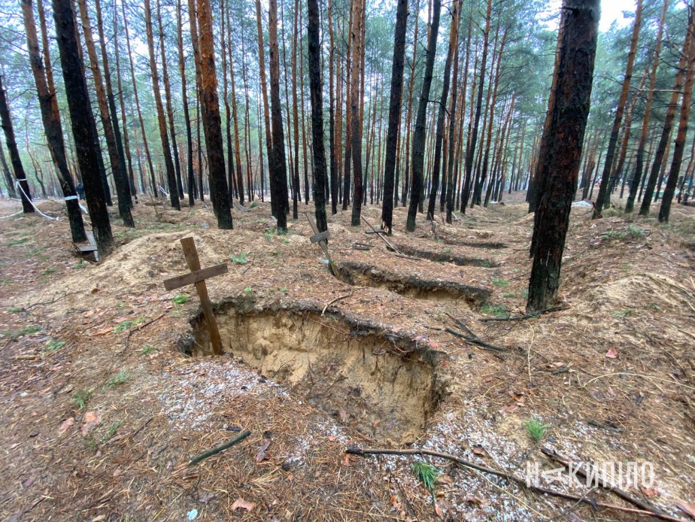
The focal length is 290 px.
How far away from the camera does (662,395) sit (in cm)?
287

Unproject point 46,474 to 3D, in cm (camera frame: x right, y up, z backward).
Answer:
(-255, -180, -243)

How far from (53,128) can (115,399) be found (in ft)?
36.0

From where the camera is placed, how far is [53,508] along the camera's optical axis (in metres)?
2.19

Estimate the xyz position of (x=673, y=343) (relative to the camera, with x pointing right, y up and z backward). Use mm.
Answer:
(3784, -957, -3334)

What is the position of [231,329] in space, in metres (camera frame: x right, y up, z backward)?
(-2.22, -1.32, -5.52)

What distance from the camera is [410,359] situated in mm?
4430

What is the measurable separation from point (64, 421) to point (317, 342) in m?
3.36

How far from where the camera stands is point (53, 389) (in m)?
3.33

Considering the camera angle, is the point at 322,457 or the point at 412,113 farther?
the point at 412,113

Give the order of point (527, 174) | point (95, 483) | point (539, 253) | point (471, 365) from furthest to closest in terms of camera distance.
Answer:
point (527, 174), point (539, 253), point (471, 365), point (95, 483)

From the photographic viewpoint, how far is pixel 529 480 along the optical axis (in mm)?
2232

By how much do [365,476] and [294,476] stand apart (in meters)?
0.59

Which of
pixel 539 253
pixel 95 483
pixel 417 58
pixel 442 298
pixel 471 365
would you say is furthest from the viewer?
pixel 417 58

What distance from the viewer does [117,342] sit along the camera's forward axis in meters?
4.09

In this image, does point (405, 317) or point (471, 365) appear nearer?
point (471, 365)

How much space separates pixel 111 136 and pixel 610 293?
52.2 ft

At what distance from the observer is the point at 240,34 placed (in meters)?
18.0

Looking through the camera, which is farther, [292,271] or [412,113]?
[412,113]

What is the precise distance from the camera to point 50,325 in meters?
4.55

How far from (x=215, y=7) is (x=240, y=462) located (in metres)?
22.2

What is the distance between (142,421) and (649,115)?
22779mm

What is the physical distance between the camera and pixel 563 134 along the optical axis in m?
3.76
